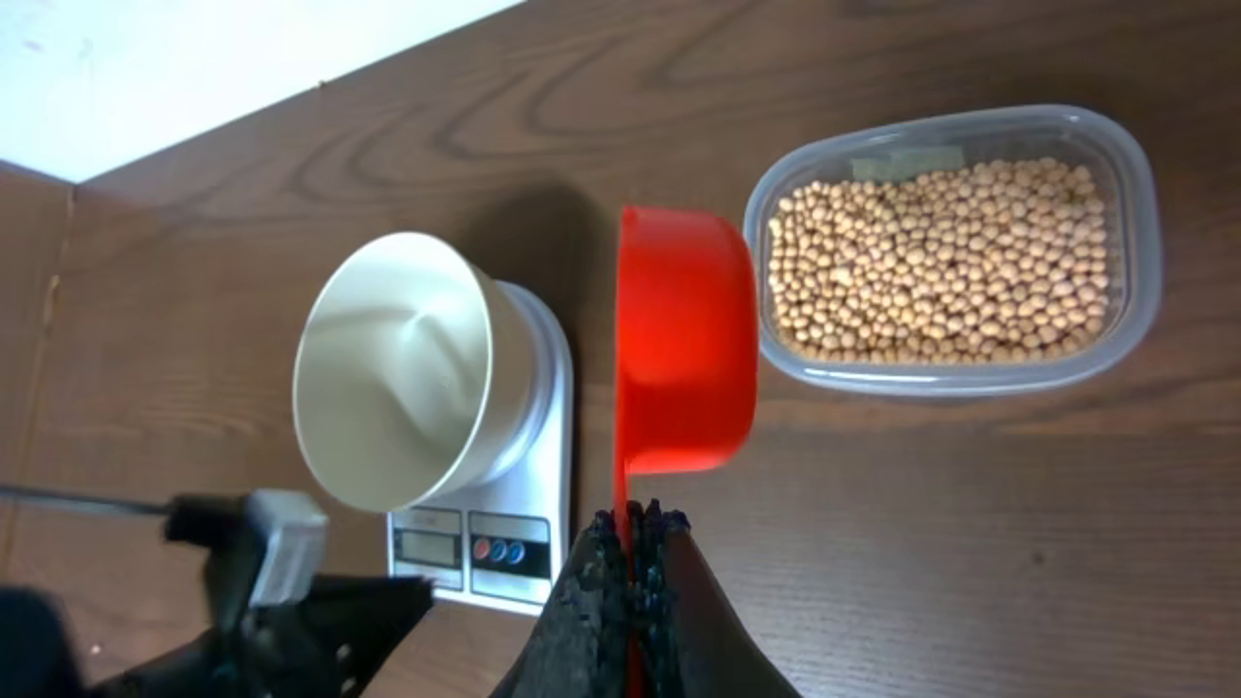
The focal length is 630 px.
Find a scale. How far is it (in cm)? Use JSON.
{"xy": [479, 539], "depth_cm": 42.2}
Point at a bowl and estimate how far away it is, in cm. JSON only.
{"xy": [1071, 134], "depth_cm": 25.5}
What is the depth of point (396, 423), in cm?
44.0
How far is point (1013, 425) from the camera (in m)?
0.305
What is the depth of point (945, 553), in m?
0.310
